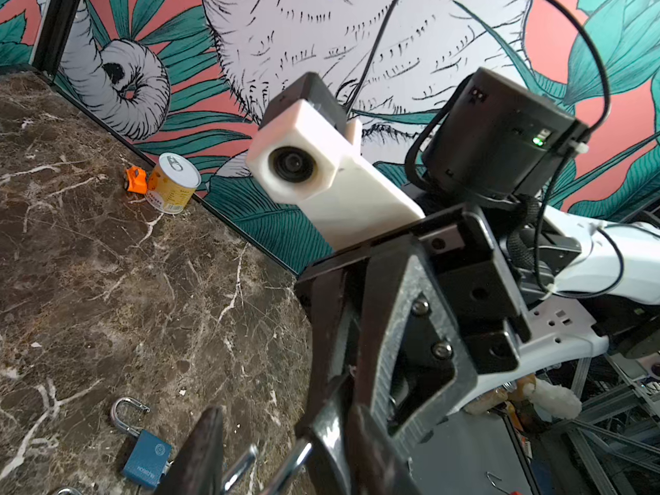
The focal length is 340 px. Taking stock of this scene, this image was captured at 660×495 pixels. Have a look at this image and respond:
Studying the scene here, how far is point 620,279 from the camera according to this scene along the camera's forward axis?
0.322 m

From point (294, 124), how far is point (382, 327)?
79 mm

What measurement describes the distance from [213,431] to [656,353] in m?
0.484

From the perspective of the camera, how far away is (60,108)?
509mm

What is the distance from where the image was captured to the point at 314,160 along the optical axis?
0.463 feet

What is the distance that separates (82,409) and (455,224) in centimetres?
36.0

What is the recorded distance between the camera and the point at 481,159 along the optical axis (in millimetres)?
202

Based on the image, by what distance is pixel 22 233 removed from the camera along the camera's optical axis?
35.3 centimetres

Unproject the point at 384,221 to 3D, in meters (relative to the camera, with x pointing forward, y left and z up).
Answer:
(0.178, -0.025, 0.013)

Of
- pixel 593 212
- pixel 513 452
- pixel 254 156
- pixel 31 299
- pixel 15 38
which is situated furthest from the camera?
pixel 513 452

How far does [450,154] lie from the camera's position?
0.210 m

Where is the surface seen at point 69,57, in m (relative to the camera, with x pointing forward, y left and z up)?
(0.576, 0.499, 0.340)

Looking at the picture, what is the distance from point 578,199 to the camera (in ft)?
2.268

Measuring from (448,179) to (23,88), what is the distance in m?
0.654

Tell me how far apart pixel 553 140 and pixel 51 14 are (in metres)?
0.764

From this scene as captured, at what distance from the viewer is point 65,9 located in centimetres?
52.4

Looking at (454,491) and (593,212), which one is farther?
(593,212)

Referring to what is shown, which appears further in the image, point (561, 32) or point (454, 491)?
point (454, 491)

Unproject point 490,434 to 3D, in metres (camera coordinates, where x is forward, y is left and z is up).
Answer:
(0.857, -0.348, -0.390)

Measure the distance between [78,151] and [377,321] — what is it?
0.568m

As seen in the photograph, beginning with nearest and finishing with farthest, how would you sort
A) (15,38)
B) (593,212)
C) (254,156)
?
(254,156) < (15,38) < (593,212)

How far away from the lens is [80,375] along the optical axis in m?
0.321

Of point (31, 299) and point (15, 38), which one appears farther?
point (15, 38)
